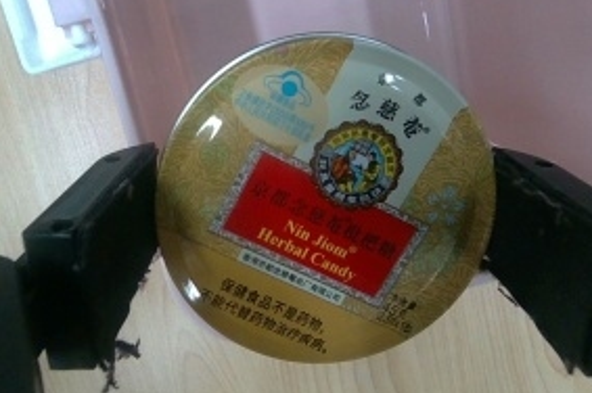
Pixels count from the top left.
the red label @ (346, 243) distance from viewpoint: 9 centimetres
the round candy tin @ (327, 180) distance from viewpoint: 8 centimetres
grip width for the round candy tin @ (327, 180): 6 centimetres
